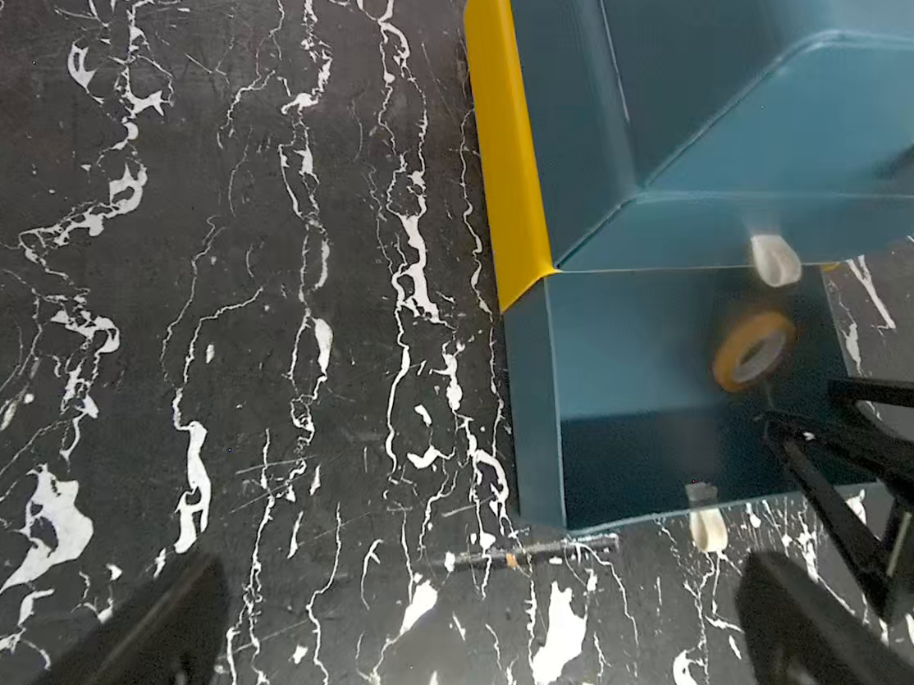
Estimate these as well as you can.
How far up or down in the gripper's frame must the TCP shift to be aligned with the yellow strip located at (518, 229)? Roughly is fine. Down 2 cm.
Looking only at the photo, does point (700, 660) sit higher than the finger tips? No.
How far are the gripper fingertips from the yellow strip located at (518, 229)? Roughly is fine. About 20 cm.
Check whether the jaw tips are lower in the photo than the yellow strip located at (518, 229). Yes.
